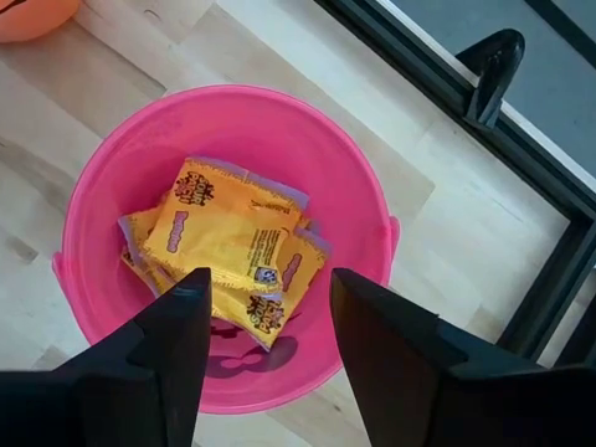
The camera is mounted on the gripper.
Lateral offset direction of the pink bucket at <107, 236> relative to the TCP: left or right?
left
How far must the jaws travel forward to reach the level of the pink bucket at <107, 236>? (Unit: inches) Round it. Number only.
4
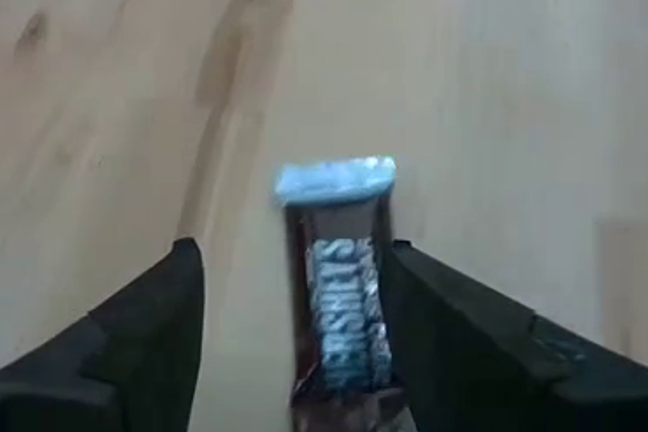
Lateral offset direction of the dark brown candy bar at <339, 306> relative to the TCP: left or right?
right
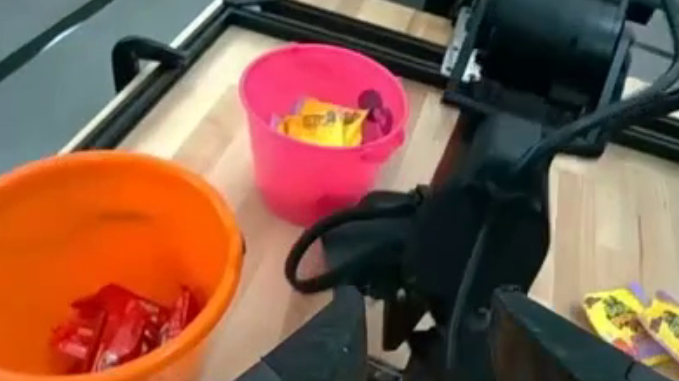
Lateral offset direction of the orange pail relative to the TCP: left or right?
left
